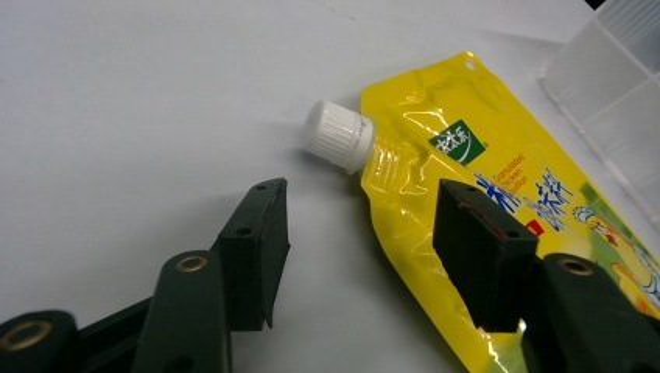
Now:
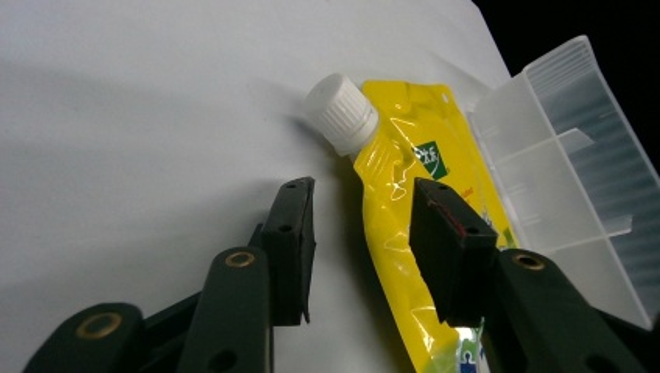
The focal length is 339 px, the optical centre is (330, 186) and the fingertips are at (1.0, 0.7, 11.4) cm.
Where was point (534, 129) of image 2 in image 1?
[624, 75]
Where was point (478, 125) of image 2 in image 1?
[553, 89]
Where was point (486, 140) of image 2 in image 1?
[566, 103]
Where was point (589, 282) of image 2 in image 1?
out of view
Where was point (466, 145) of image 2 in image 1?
[507, 109]
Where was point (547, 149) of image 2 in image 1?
[646, 94]
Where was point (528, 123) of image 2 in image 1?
[615, 70]
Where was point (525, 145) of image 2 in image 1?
[617, 95]
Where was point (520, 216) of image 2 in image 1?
[630, 178]
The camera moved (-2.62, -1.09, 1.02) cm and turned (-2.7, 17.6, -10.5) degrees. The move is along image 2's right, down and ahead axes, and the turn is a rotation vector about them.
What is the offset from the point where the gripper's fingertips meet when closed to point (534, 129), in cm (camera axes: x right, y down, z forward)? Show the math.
Same point in image 1: (624, 75)
Lens distortion: small
Corrected for the turn = (624, 75) rotated by (2.7, -17.6, 10.5) degrees = (492, 117)
Shift in x = 492 - 534 = -42 px
Pixels from centre = 492 - 330 = 162 px
Depth = (focal length * move right - pixels from centre * move ahead) / shift = (339 * (-2.62) - 162 * 1.02) / (-42) = (-888.18 - 165.24) / (-42) = -1053.42 / (-42) = 25.1 cm
Right of the camera ~ 15.3 cm
Down from the camera ~ -4.3 cm
From the fingertips = (right, down, depth) - fingertips = (15.3, -4.3, 25.1) - (1.0, 0.7, 11.4) = (14.3, -5.0, 13.7) cm
Would the fingertips close on that exact spot? no
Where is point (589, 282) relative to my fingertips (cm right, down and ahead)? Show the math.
Same point in image 1: out of view, so can't triangulate
Depth ~ 23.1 cm
Right of the camera ~ 17.8 cm
Down from the camera ~ 6.6 cm
From the fingertips = (right, down, depth) - fingertips = (17.8, 6.6, 23.1) - (1.0, 0.7, 11.4) = (16.8, 5.9, 11.7) cm
Would the fingertips close on that exact spot? no
